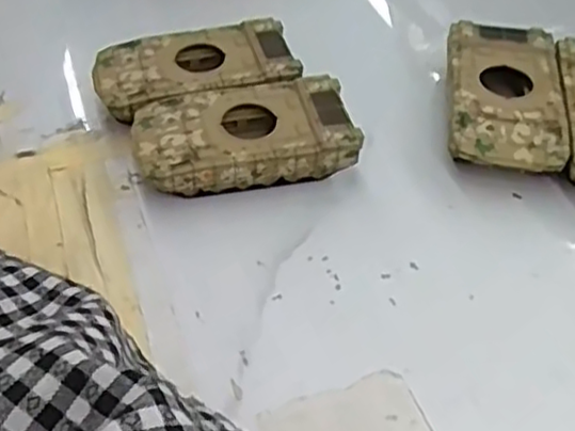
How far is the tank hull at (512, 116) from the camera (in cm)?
34.7
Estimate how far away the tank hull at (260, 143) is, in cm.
33.2
